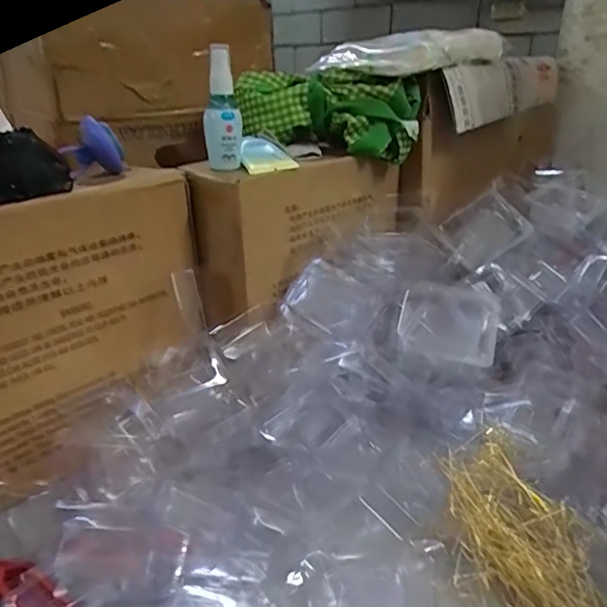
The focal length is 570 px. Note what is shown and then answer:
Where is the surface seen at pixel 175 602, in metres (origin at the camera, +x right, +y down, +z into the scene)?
(-0.089, 0.207, 0.391)

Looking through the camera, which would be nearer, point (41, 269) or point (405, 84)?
point (41, 269)

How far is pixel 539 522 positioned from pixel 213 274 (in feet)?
1.275

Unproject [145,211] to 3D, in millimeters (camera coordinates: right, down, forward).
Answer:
(-155, -90, 556)

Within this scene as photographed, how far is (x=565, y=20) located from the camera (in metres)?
0.879

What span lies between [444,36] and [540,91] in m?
0.249

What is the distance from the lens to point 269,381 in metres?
0.548

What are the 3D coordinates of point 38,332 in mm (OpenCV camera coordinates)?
(-240, 27, 512)

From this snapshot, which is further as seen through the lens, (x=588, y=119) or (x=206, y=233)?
(x=588, y=119)

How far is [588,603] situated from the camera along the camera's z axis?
395 mm

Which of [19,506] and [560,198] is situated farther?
[560,198]

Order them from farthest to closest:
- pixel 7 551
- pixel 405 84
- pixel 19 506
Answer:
pixel 405 84, pixel 19 506, pixel 7 551

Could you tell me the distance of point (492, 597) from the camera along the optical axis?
424 millimetres

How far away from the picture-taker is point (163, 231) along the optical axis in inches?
22.98

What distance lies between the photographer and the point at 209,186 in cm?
59.8

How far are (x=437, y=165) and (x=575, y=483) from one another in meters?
0.421

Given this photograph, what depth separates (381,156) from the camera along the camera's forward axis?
0.679 metres

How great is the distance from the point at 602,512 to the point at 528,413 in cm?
9.7

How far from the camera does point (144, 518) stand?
17.35 inches

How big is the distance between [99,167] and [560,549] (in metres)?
0.555

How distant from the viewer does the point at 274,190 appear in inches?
23.31

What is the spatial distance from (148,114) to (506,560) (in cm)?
65.3

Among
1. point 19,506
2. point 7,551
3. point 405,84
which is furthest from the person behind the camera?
point 405,84
